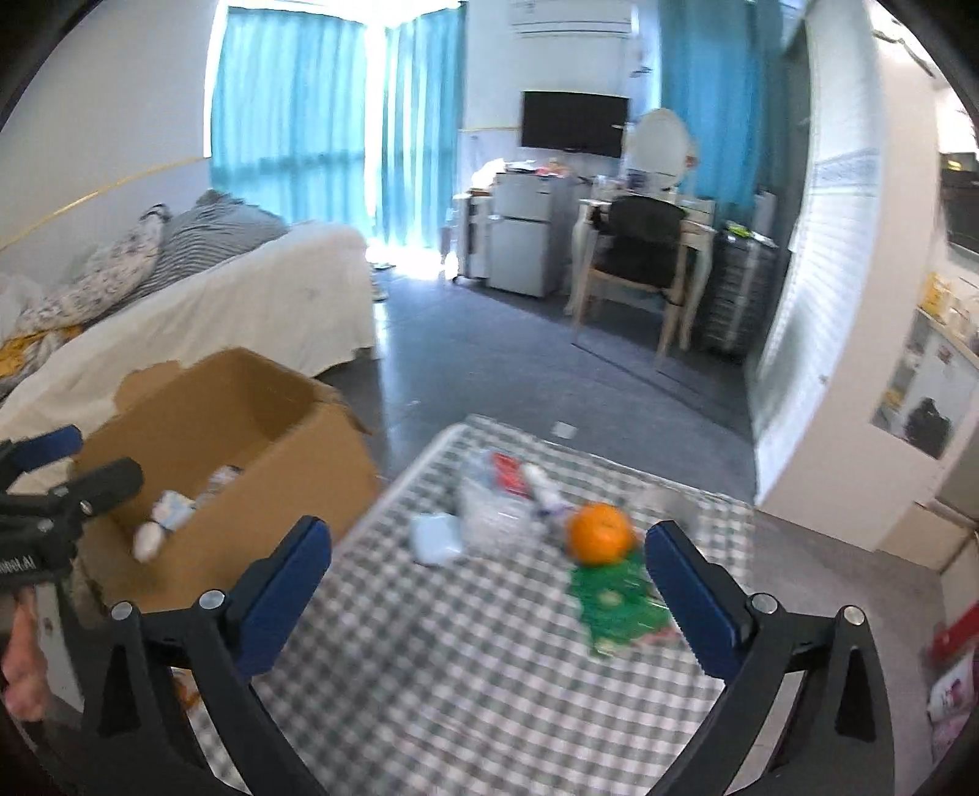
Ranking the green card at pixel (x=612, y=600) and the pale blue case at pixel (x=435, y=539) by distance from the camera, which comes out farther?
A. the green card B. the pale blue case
B.
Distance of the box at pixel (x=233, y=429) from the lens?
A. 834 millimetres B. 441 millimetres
B.
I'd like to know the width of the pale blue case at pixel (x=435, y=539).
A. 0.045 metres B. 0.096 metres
A.
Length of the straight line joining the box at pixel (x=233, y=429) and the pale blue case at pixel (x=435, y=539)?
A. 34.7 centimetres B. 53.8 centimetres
A.
